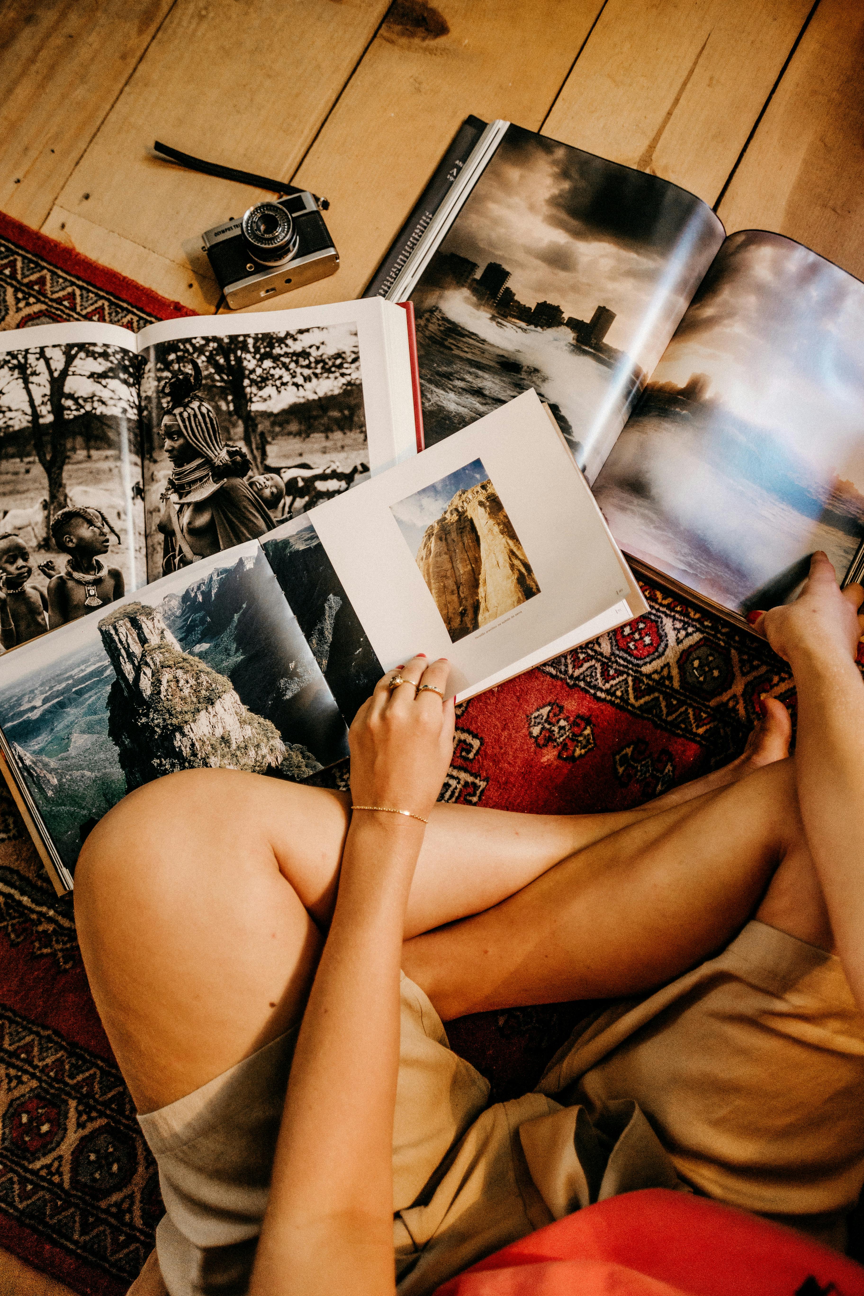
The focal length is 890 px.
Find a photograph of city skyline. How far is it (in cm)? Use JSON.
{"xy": [557, 289], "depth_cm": 77.7}
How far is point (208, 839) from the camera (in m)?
0.60
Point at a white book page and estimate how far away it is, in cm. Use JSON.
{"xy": [490, 547], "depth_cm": 72.4}
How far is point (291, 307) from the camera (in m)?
0.82
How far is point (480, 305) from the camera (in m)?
0.78
